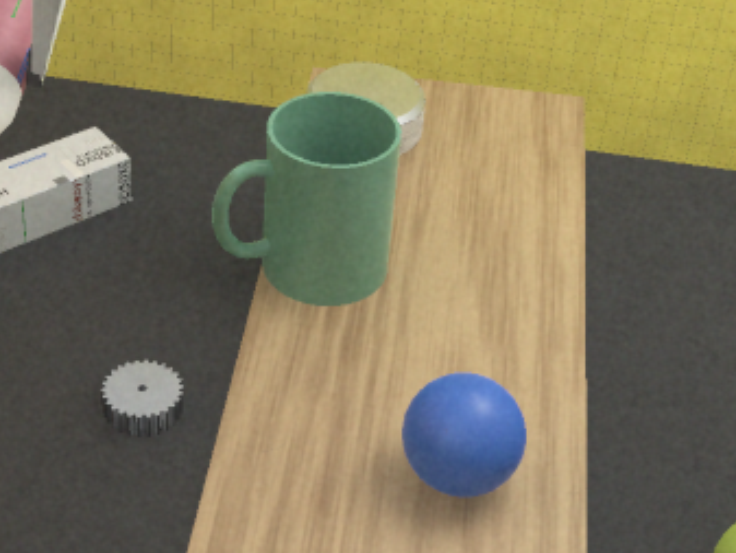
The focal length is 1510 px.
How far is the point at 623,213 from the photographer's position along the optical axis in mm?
1049

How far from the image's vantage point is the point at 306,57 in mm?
1347

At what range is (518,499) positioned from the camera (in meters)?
0.837

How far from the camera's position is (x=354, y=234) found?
91.5 cm

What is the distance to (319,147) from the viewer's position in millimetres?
964

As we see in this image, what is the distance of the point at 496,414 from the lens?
31.45 inches
